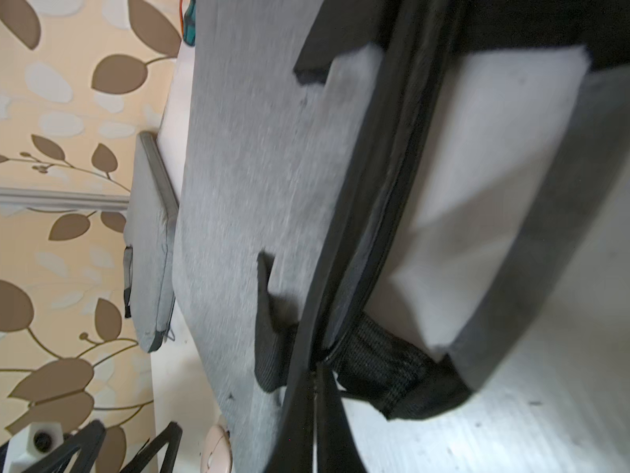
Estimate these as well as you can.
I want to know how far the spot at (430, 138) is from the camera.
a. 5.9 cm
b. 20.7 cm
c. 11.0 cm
c.
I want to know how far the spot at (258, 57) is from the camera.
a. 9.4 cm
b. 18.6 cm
b.
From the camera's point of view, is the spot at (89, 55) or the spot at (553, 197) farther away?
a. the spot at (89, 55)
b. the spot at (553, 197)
a.
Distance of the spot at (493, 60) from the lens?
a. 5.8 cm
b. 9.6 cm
b.
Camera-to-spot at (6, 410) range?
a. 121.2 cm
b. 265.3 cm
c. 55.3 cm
c.
